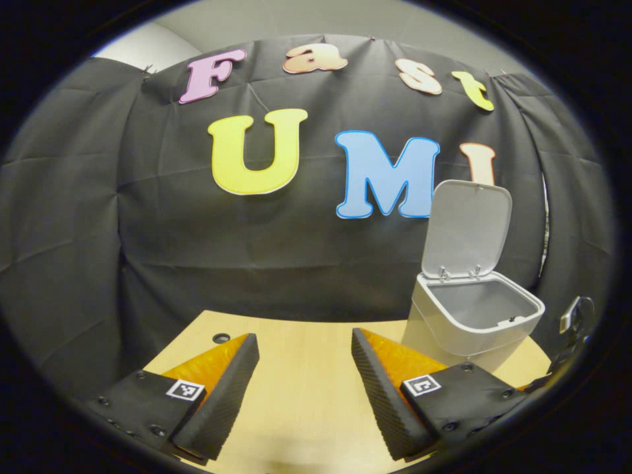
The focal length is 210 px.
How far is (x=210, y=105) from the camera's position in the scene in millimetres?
596

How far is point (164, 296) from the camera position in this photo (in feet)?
2.444

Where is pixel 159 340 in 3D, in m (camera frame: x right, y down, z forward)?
(-0.861, 0.662, 0.798)

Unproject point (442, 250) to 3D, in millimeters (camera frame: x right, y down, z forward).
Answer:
(245, 28, 356)

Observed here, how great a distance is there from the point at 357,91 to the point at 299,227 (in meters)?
0.622

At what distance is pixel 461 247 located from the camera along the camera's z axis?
347 mm

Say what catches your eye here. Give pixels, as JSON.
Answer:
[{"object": "pale grey plastic bin", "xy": [470, 322]}]

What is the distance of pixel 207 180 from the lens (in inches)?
25.69

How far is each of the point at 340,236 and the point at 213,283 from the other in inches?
20.46

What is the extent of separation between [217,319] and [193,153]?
0.697 meters

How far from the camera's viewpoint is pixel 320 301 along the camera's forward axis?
0.739 metres

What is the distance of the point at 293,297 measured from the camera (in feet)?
2.417

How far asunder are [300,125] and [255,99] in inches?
8.83

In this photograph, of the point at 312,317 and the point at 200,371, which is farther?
the point at 312,317

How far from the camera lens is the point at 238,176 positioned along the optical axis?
654mm

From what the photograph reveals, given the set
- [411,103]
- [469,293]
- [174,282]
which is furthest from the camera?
[174,282]

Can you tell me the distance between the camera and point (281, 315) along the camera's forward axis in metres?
0.753
